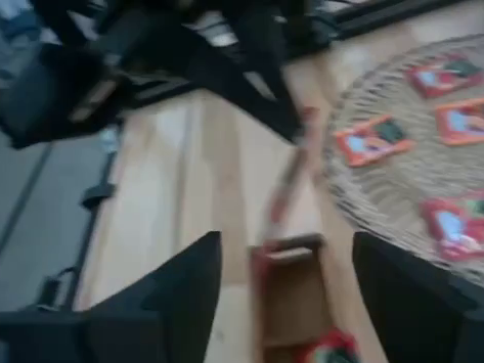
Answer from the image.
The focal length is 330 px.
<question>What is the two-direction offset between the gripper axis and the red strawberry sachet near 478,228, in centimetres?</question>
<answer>Right 19.1 centimetres, then down 8.7 centimetres</answer>
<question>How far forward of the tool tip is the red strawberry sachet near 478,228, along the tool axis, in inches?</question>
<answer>6.9 inches</answer>
